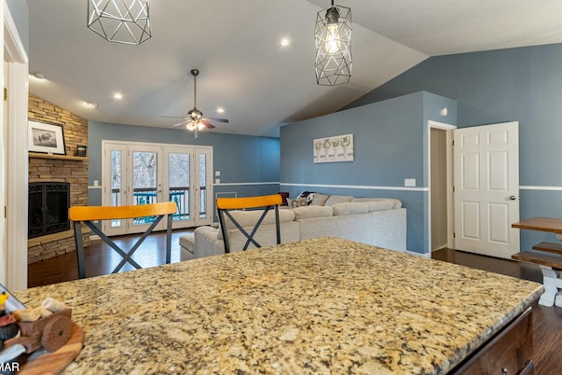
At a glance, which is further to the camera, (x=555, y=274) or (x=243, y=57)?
(x=243, y=57)

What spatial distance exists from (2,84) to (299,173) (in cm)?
561

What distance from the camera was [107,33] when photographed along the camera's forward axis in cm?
348

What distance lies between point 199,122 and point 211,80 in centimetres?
97

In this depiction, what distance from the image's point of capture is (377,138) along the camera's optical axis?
5.03 m

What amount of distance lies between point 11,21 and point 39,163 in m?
3.67

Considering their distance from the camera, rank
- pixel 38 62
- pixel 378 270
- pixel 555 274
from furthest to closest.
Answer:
pixel 38 62 → pixel 555 274 → pixel 378 270

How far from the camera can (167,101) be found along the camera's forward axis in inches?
209

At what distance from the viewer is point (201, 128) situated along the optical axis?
4563 mm

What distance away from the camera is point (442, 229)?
5.28m

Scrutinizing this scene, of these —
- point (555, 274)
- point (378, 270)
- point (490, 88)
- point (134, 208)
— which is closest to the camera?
point (378, 270)

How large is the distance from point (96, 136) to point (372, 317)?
6695 millimetres

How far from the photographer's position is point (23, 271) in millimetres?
2075

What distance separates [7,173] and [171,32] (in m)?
2.47

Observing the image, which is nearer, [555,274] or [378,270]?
[378,270]

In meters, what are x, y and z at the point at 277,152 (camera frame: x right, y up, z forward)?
(-0.12, 1.03, 8.66)

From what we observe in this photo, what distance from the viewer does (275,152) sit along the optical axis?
8.63 meters

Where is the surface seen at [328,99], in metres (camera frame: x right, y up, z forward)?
(1.02, 1.90, 6.35)

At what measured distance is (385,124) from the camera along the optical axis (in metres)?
4.89

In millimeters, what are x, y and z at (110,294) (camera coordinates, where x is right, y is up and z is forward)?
(-480, -300, 819)

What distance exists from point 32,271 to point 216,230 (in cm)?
275

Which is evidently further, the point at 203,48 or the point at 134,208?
the point at 203,48

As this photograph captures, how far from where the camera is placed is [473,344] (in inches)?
24.0
